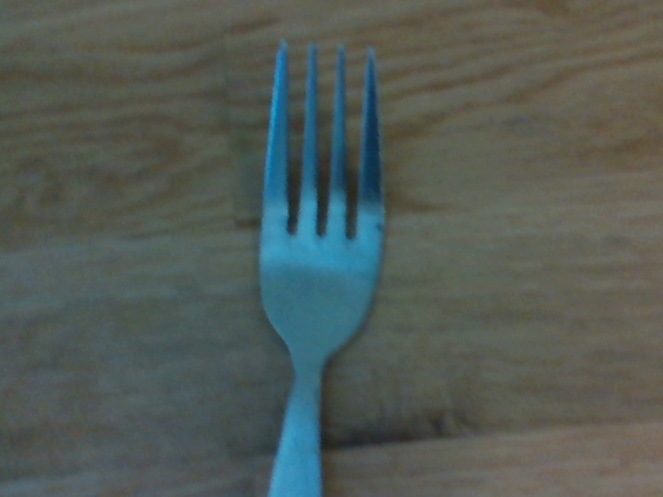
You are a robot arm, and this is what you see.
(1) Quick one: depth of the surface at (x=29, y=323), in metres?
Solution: ~0.216 metres
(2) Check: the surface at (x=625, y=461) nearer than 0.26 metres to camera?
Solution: yes
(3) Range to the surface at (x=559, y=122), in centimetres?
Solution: ~22.2 centimetres
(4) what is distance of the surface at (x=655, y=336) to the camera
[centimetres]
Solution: ~20.5 centimetres
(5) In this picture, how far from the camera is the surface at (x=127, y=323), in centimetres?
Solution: ~21.4 centimetres
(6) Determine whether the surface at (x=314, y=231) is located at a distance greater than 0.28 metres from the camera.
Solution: no
